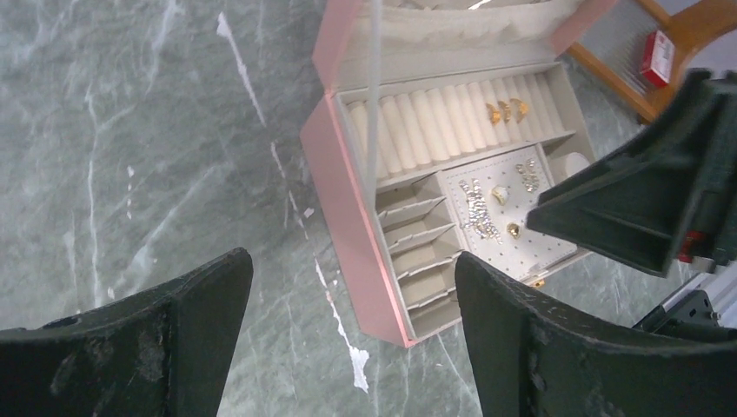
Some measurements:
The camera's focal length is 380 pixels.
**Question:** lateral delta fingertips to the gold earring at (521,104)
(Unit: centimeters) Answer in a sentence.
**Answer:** The left-right offset of the gold earring at (521,104) with respect to the end effector is 13.4cm to the right.

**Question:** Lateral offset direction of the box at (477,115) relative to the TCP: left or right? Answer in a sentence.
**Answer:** To bring the tool in line with the box at (477,115), nudge it right.

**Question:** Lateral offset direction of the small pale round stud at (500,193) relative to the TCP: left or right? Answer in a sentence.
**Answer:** To reach the small pale round stud at (500,193), the hand has to go right.

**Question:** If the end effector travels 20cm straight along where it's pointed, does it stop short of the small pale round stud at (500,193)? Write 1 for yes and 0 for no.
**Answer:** 0

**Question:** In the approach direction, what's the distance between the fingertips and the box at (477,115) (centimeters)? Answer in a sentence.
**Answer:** The approach depth from the fingertips to the box at (477,115) is about 17.2cm.

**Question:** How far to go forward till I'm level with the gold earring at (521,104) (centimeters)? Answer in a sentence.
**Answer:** Depth-wise, along the approach, the gold earring at (521,104) lies in front of the fingers by 18.9cm.

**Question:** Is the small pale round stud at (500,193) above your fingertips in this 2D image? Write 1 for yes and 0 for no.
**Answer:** 1.

